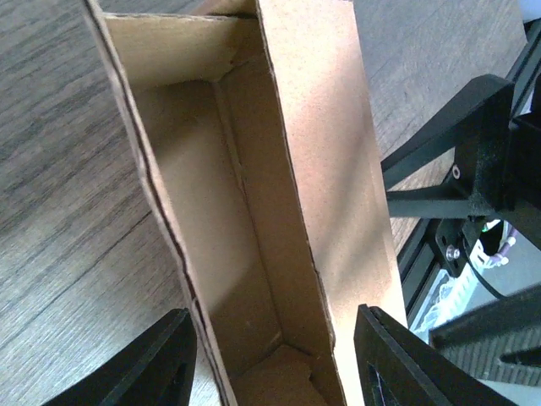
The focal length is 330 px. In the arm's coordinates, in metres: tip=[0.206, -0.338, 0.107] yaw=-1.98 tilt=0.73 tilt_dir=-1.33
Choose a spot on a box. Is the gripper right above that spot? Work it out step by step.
Box: at (245, 107)
Spot straight below the gripper: (167, 269)
Offset right in the image: about 0.030 m
Offset up in the image: about 0.083 m
Image right, in the arm's axes = (cos(yaw), sin(yaw)) = (cos(-1.98), sin(-1.98)) = (-0.398, -0.917)
Image up, in the arm's axes = (-sin(yaw), cos(yaw)) = (0.917, -0.398)
Move = offset right * image right + offset up * image up = 0.030 * (-0.398, -0.917) + 0.083 * (0.917, -0.398) = (0.064, -0.061) m
Goal = tip + move = (0.206, -0.338) + (0.064, -0.061) = (0.270, -0.399) m
Length of the move = sqrt(0.064^2 + (-0.061)^2) = 0.088 m
Lined up (within 0.02 m)? 0.088 >= 0.02, so no
